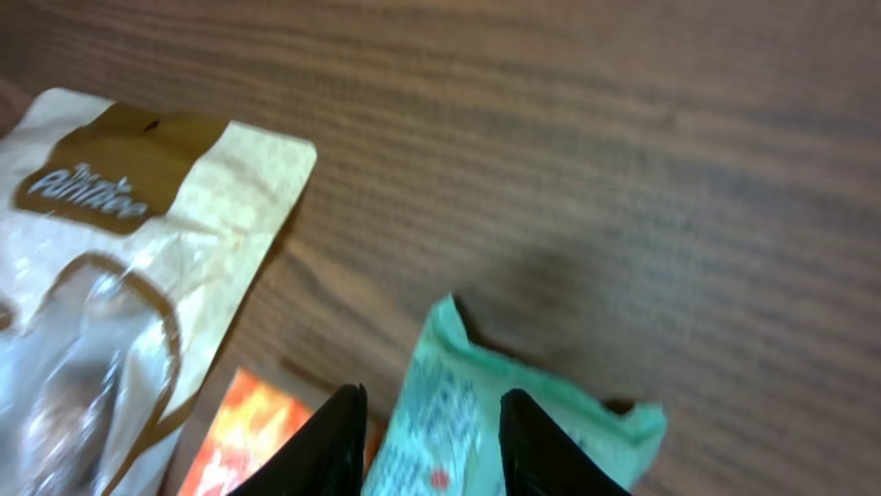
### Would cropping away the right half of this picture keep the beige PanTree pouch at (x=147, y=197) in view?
Yes.

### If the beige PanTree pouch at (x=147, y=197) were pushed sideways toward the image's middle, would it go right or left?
Right.

